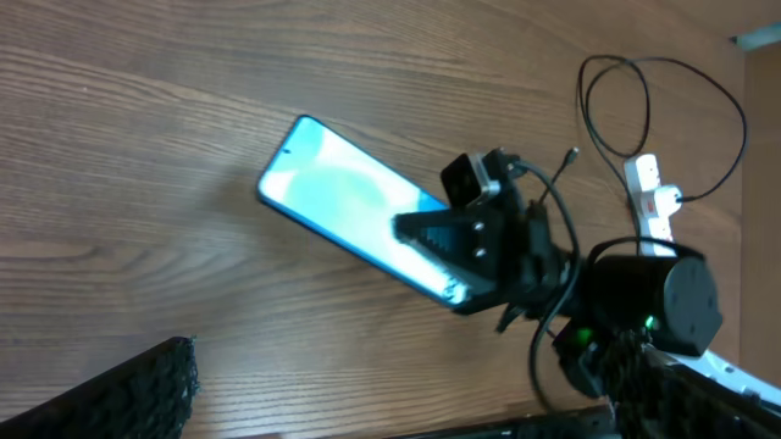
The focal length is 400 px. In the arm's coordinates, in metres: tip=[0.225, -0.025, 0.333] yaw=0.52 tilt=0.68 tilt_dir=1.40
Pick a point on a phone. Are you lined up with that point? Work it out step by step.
Phone: at (326, 184)
Spot straight below the gripper: (236, 266)
Error right in the picture ≈ 0.033 m
Error up in the picture ≈ 0.063 m
Picture right, in the arm's axes = (cos(yaw), sin(yaw)) = (cos(0.52), sin(0.52)) = (0.868, 0.497)
Picture up, in the arm's axes = (-sin(yaw), cos(yaw)) = (-0.497, 0.868)
Move = error right · picture right + error up · picture up = 0.033 · (0.868, 0.497) + 0.063 · (-0.497, 0.868) = (-0.003, 0.071) m
New position = tip + move = (0.225, -0.025) + (-0.003, 0.071) = (0.222, 0.046) m
Distance to move = √((-0.003)² + 0.071²) = 0.071 m
Lined up (within 0.02 m)? 0.071 ≥ 0.02, so no
